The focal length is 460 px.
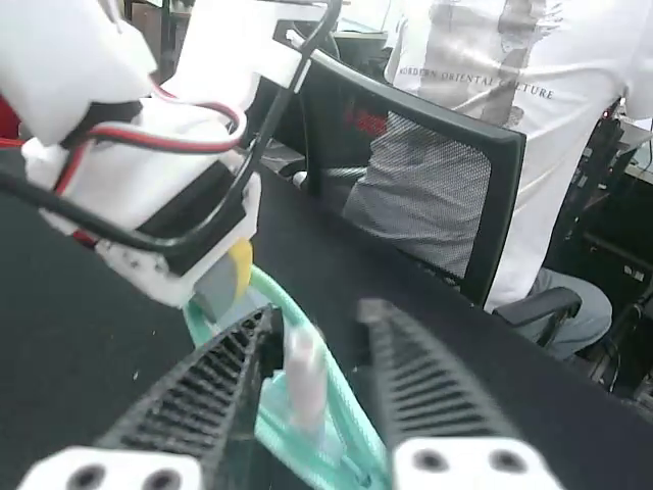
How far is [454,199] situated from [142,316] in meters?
0.379

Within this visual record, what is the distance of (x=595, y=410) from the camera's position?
42.1 centimetres

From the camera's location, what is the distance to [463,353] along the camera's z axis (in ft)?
1.453

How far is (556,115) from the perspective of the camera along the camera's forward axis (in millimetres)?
601

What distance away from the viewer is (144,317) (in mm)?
388

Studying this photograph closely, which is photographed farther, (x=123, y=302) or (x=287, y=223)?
(x=287, y=223)

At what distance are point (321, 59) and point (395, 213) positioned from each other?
226 millimetres

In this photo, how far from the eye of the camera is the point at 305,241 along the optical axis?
1.738 feet

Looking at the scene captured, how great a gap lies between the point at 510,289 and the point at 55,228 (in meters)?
0.609

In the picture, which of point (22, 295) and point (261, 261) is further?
point (261, 261)

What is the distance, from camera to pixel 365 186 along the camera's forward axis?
67.7 cm

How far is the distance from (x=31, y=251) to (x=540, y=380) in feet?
1.585

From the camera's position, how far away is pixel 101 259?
433 millimetres

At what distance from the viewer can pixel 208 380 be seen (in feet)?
0.314

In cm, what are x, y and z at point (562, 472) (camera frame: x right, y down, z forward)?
(18.9, 18.1, 36.2)

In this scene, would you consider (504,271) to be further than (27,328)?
Yes

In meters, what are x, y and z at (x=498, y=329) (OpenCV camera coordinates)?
(0.184, 0.093, 0.482)
